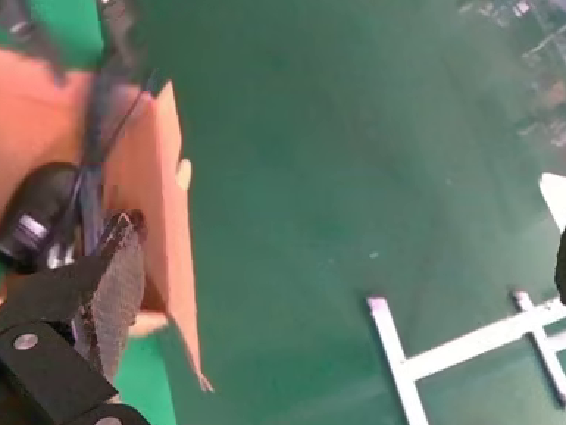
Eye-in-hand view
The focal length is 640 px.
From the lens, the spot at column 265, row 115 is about 196.5 cm away.
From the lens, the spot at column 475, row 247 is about 243.2 cm away.
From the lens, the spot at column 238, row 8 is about 213.0 cm away.
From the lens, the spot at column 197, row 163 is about 168.5 cm away.
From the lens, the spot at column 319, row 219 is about 190.2 cm away.
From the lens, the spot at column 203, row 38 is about 192.8 cm away.
